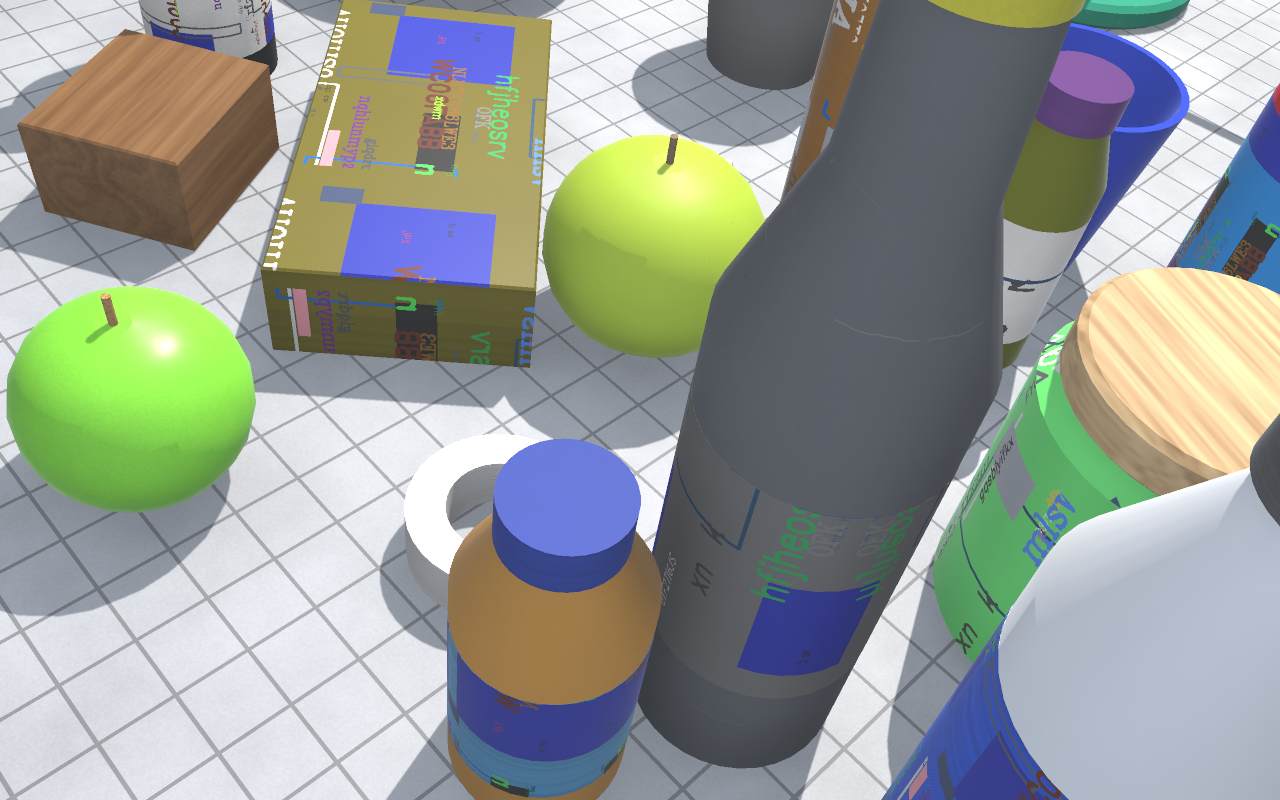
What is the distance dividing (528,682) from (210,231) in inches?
10.30

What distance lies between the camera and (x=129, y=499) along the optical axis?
31.6 centimetres

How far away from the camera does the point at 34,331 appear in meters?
0.315

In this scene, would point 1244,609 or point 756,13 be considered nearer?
point 1244,609

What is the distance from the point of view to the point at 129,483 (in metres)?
0.311

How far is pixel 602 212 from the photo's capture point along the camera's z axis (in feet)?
1.200

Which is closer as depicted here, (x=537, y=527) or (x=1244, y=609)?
(x=1244, y=609)

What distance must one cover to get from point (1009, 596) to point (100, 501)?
25.2cm

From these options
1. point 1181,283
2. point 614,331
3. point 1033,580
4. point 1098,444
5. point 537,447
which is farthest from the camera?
point 614,331

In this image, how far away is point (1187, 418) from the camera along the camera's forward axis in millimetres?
265

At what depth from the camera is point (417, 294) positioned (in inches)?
14.76

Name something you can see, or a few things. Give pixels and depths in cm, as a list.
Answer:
- bottle (549, 627): 23.6 cm

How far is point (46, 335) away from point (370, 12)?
8.84 inches

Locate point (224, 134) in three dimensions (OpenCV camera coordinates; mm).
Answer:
(-152, -97, 419)

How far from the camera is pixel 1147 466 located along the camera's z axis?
264 millimetres

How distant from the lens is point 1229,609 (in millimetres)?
171

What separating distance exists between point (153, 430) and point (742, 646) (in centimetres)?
16.6

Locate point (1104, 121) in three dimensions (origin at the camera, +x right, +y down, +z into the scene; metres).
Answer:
(0.145, -0.087, 0.357)
